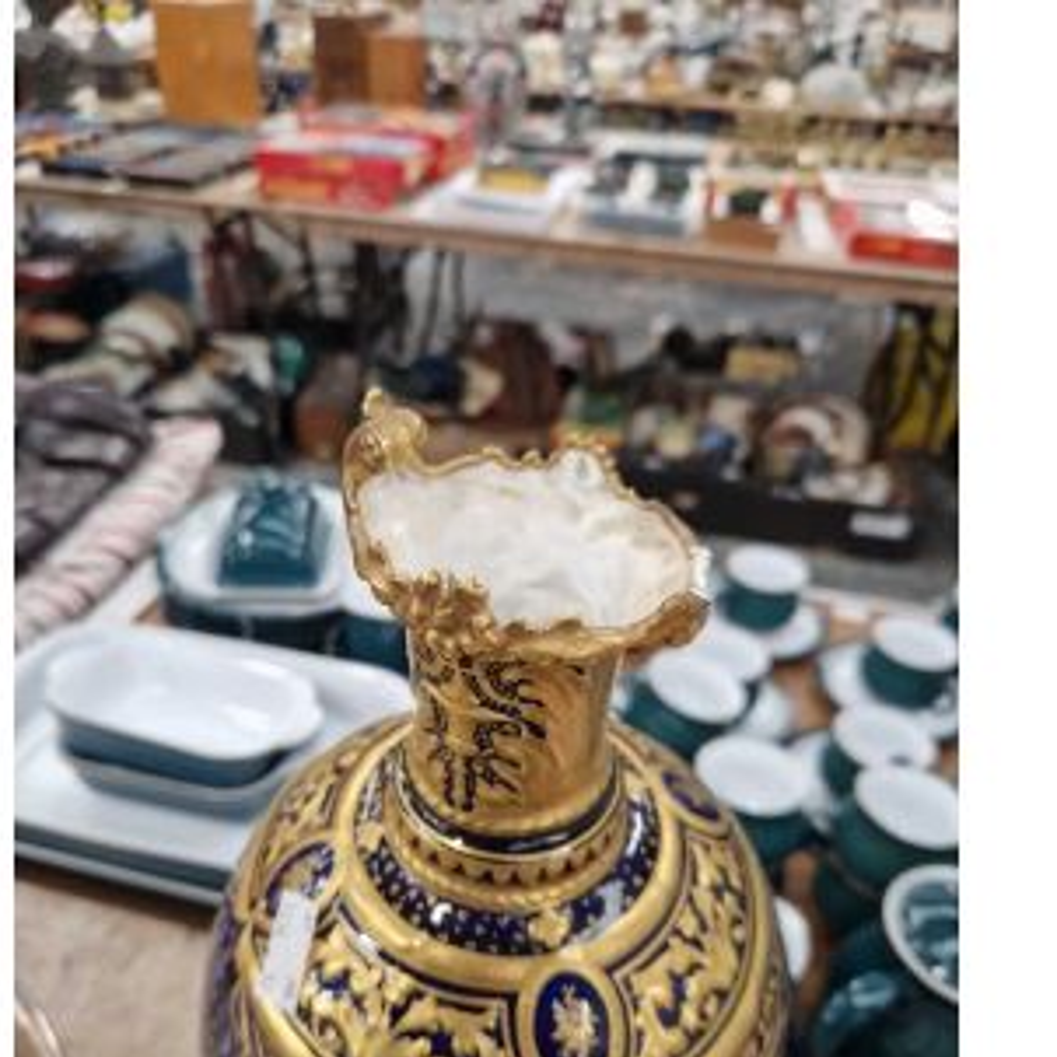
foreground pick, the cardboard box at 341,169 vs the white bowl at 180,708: The white bowl
